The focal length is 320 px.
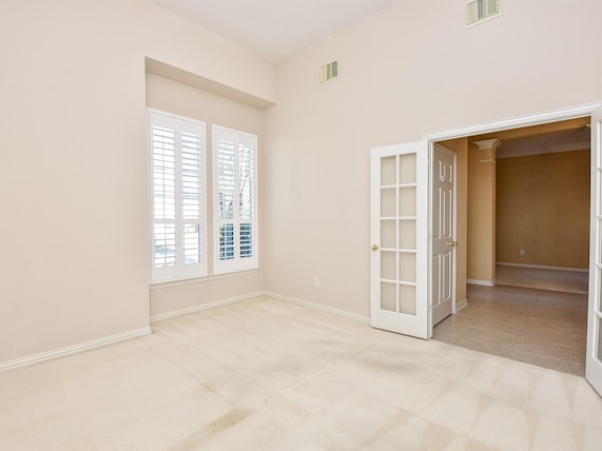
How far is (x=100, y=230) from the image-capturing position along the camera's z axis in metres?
3.22

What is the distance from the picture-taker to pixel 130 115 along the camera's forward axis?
342 centimetres

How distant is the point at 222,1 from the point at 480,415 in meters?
4.52

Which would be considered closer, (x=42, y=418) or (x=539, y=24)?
(x=42, y=418)

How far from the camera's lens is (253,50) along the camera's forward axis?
4.58m

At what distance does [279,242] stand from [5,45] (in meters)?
3.77

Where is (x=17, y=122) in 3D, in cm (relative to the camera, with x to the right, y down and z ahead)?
(-253, -91, 271)

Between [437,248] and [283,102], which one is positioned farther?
[283,102]

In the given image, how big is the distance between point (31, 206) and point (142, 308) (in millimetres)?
1504

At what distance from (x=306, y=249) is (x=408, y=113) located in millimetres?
2244

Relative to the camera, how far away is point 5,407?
7.02ft

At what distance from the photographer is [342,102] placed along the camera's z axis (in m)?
4.18

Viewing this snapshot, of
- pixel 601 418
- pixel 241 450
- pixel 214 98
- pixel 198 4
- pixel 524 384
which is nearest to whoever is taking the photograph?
pixel 241 450

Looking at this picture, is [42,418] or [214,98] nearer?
[42,418]

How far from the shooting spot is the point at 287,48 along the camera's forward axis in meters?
4.57

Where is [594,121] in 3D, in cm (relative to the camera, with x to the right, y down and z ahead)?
(228, -81, 256)

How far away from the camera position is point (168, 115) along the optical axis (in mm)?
4015

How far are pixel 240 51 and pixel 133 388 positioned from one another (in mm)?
4312

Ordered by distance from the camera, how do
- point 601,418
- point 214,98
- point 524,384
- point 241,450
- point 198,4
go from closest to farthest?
point 241,450
point 601,418
point 524,384
point 198,4
point 214,98

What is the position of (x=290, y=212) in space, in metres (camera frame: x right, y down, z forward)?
(-0.17, -0.20, 4.88)

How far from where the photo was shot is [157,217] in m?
3.91

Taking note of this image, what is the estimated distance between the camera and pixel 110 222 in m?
3.29

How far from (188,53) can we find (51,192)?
2.29 metres
